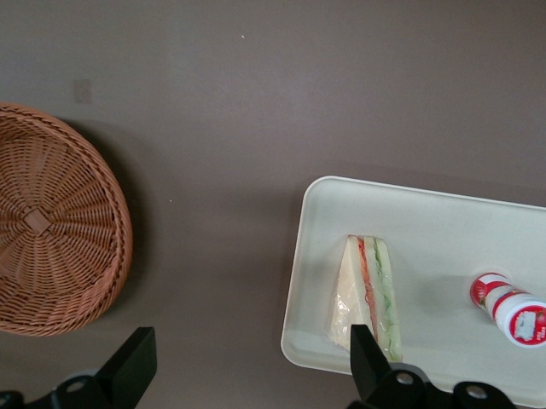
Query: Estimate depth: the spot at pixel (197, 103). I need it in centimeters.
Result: 40.9 cm.
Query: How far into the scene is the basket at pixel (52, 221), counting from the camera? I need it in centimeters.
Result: 43.9 cm.
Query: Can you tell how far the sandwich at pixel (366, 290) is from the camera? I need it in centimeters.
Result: 37.1 cm.
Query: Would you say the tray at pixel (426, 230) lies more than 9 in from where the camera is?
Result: Yep.
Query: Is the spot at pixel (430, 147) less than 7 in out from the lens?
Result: Nope.
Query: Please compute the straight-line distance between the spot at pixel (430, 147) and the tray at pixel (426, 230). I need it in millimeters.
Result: 101 mm.
